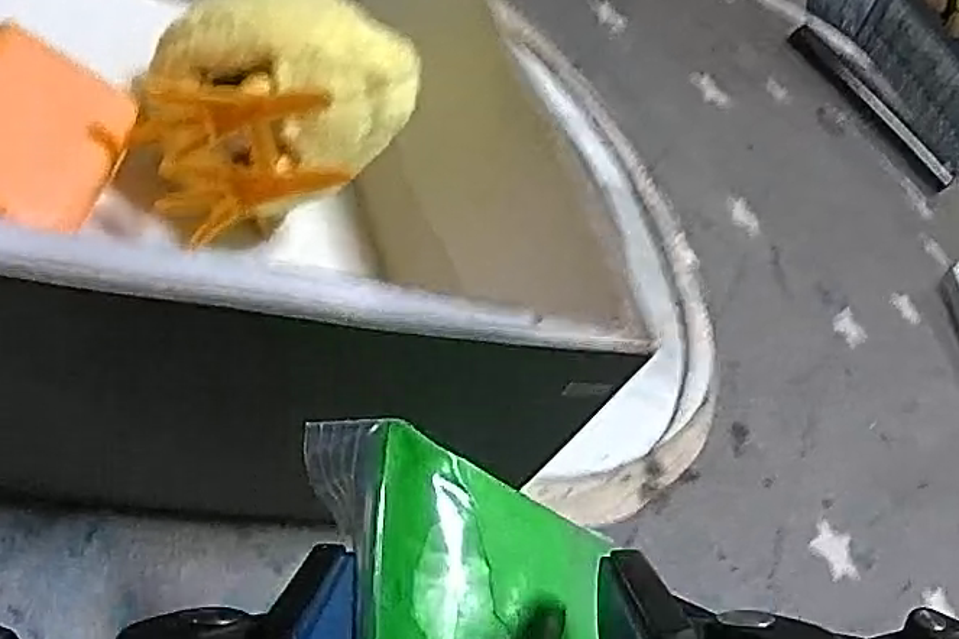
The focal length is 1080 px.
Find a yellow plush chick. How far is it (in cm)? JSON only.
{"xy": [276, 90], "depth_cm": 23.0}
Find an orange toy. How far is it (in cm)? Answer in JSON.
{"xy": [20, 136], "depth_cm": 21.0}
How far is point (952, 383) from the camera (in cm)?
51.3
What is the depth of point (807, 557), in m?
0.34
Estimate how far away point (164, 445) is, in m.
0.18
